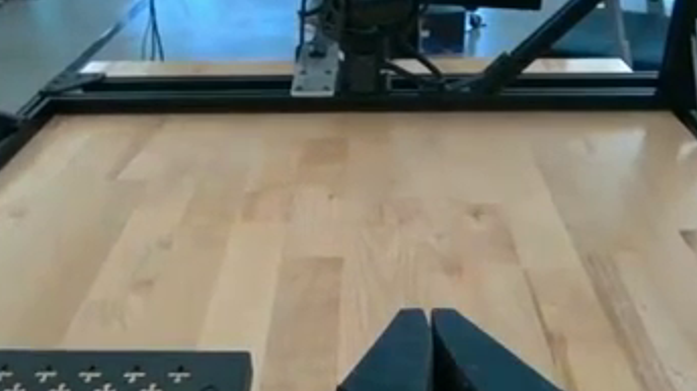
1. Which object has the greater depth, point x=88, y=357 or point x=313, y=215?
point x=313, y=215
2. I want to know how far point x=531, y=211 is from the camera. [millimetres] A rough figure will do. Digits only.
576
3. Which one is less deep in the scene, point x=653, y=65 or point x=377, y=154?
point x=377, y=154
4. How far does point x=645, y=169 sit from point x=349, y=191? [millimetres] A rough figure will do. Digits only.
293
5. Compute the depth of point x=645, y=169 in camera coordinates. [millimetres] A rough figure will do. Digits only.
638
